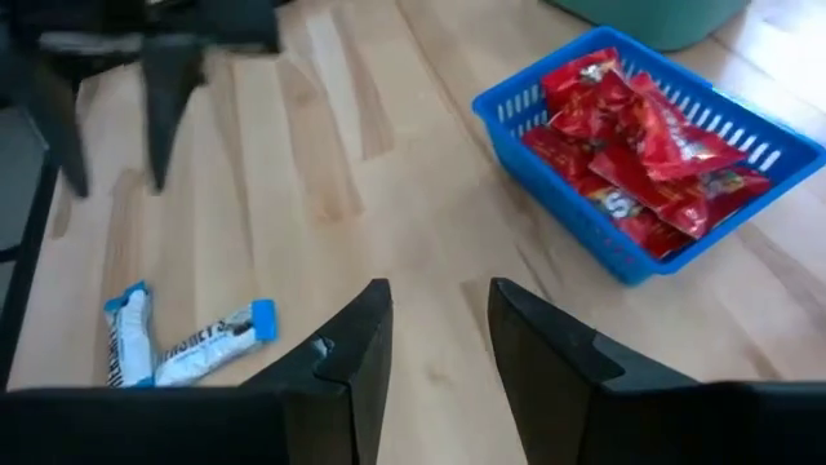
1. How does the arm need to move the fingertips, in the gripper frame, to reach the blue basket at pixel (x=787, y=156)? No need to be exact. Use a full sentence.
Along the gripper's own axes, the blue basket is offset from the fingertips by 18 centimetres to the right, 2 centimetres up and 12 centimetres forward.
